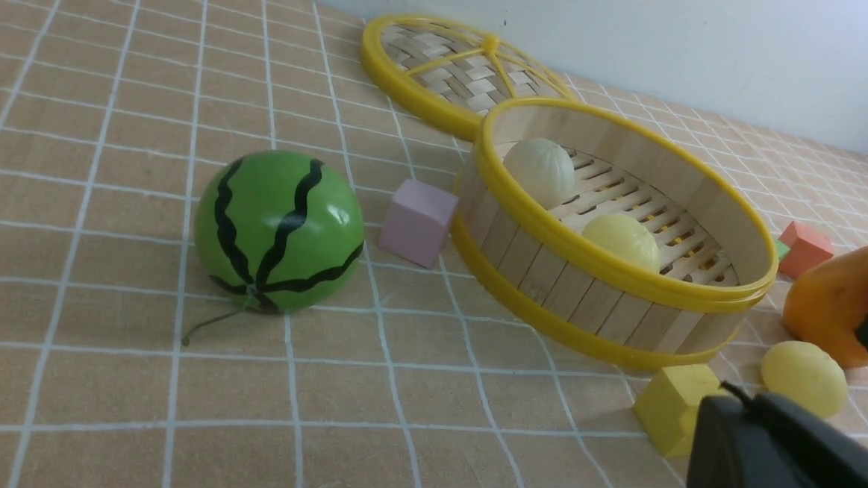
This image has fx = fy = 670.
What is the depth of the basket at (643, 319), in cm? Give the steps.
True size ~ 19.4 cm
Edge pixels: (467, 160), (744, 314)
Size in the image = sqrt((744 - 467)**2 + (314 - 160)**2) = 317 px
Distance = focal length * true size / size in the image = 670 * 19.4 / 317 = 41.0 cm
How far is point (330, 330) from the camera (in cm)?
33.7
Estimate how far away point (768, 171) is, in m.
0.817
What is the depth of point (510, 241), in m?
0.394
